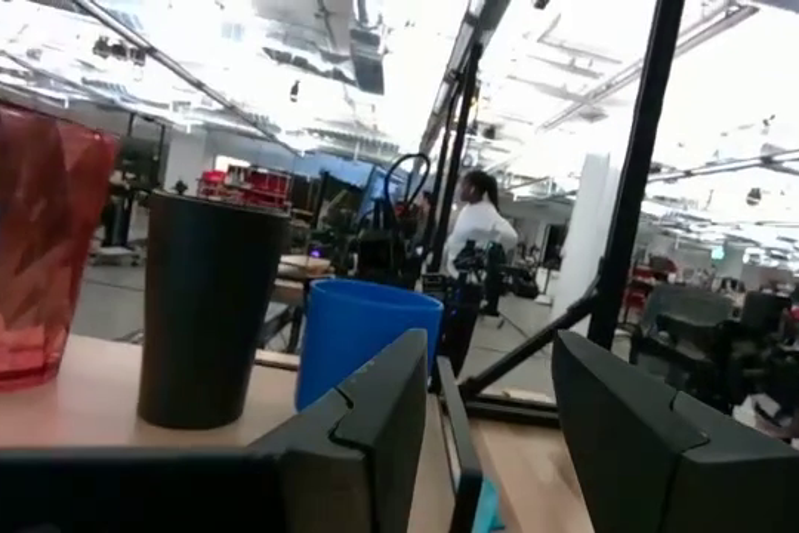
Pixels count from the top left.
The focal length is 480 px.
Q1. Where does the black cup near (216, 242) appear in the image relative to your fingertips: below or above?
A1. Above.

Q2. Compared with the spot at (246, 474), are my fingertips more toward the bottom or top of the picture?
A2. Top.

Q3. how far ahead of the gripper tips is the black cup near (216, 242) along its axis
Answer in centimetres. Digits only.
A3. 15.0

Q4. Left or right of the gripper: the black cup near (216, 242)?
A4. left

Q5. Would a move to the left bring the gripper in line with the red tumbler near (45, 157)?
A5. Yes.

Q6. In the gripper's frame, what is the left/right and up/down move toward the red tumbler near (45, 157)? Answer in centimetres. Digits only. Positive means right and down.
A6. [-23.6, -2.5]

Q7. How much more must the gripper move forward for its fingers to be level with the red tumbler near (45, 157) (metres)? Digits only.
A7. 0.168

